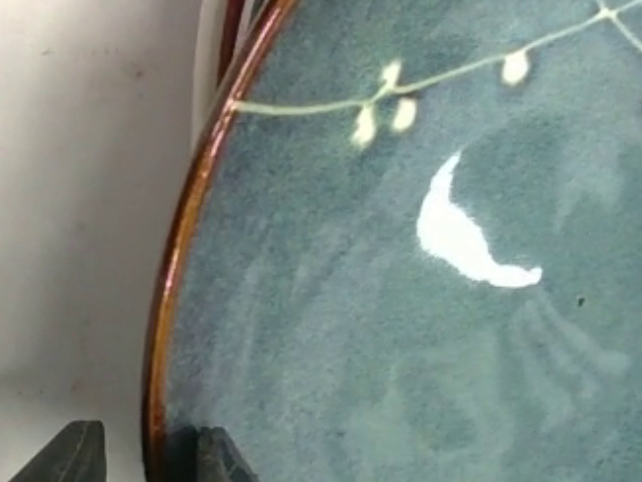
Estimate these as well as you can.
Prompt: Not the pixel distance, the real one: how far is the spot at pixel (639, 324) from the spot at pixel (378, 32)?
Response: Estimated: 11.6 centimeters.

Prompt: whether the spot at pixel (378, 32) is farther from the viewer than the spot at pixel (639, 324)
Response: no

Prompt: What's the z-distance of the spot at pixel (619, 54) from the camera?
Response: Maybe 20.1 centimeters.

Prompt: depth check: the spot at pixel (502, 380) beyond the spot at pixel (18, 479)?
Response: yes

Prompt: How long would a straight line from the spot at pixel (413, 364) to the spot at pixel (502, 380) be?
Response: The distance is about 2.9 centimeters.

